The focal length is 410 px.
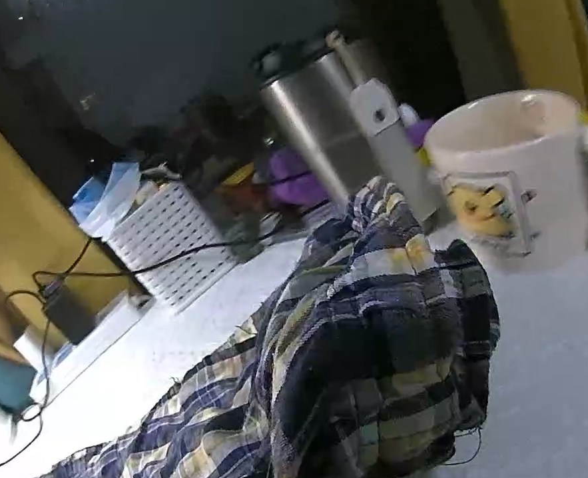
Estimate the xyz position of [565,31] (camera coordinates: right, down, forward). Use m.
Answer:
(0.317, -0.282, 0.377)

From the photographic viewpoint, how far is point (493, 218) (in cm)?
20.3

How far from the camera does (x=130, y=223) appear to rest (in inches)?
14.66

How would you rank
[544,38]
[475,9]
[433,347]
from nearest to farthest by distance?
1. [433,347]
2. [544,38]
3. [475,9]

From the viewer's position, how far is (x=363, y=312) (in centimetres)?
7.8

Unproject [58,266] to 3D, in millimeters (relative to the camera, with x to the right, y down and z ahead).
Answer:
(-291, 18, 448)

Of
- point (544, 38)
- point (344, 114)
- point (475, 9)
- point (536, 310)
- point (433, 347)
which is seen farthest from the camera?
point (475, 9)

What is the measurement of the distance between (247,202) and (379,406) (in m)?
0.417

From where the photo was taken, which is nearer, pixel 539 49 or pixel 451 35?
pixel 539 49

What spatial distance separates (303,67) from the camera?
23.4cm

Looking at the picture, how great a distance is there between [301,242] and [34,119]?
0.357 meters

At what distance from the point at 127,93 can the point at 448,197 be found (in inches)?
15.75

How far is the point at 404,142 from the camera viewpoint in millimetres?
246

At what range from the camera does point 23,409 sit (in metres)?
0.451

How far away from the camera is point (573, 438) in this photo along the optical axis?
0.120m

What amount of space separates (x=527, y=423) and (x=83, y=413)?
397 millimetres

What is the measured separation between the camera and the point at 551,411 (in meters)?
0.136

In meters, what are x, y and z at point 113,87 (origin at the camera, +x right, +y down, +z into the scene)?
(-0.218, -0.197, 0.447)

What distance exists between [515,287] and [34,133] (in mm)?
496

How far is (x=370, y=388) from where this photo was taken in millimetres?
77

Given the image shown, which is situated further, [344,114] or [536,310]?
[344,114]

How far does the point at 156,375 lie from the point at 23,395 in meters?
0.290

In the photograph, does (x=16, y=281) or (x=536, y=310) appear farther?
(x=16, y=281)
